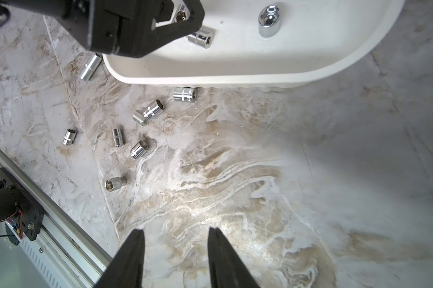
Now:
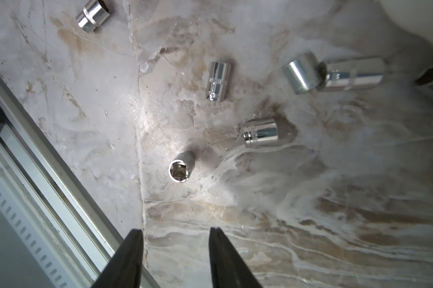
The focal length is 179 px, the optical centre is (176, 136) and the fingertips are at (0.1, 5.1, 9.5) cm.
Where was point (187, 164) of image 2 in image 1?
[118, 182]
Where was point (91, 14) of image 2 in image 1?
[67, 137]
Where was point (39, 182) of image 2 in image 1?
[64, 243]
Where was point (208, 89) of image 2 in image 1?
[116, 142]
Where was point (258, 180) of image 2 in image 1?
[154, 173]
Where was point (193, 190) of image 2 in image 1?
[131, 198]
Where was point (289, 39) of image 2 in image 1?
[136, 107]
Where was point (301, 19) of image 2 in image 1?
[136, 98]
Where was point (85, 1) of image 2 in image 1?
[65, 133]
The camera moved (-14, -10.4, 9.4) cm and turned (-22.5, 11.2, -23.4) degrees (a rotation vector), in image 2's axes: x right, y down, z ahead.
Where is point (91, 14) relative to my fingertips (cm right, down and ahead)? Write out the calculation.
Same point in image 1: (67, 137)
Lens distortion: small
Without the rotation = (67, 137) rotated by (22.5, -11.2, 23.4) degrees = (19, -11)
Disparity in x = 19 - 91 = -72 px
Pixels from centre = 19 - 176 = -157 px
Depth = (focal length × move right - pixels from centre × move ahead) / disparity = (179 × (-14) - (-157) × 9.4) / (-72) = (-2506 - (-1475.8)) / (-72) = -1030.2 / (-72) = 14.3 cm
Right of the camera ≈ -6.8 cm
Down from the camera ≈ -9.1 cm
Offset = (right, down, depth) - fingertips = (-6.8, -9.1, 14.3) - (0.1, 5.1, 9.5) = (-6.9, -14.2, 4.8) cm
Is that point where the fingertips would close? no
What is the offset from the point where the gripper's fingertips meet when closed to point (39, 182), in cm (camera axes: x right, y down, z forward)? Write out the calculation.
Same point in image 1: (64, 243)
Lens distortion: small, but non-square pixels can throw off triangulation
Depth ≈ 21.7 cm
Right of the camera ≈ -16.7 cm
Down from the camera ≈ 5.2 cm
Offset = (right, down, depth) - fingertips = (-16.7, 5.2, 21.7) - (0.1, 5.1, 9.5) = (-16.8, 0.1, 12.2) cm
Is that point where the fingertips would close? no
